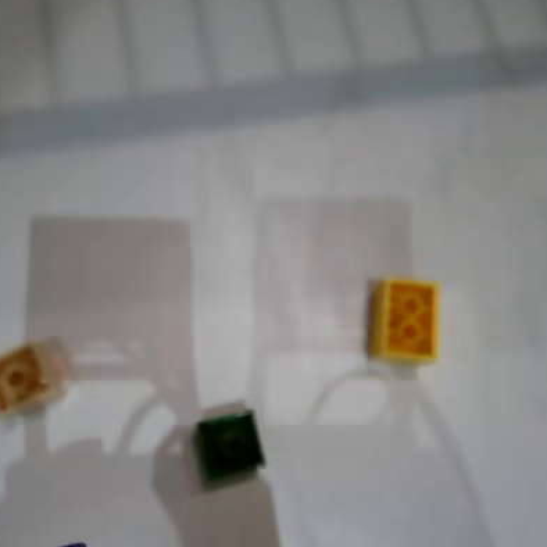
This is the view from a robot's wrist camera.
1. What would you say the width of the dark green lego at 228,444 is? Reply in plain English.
I'd put it at 18mm.
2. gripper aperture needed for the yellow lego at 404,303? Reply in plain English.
I'd say 21mm.
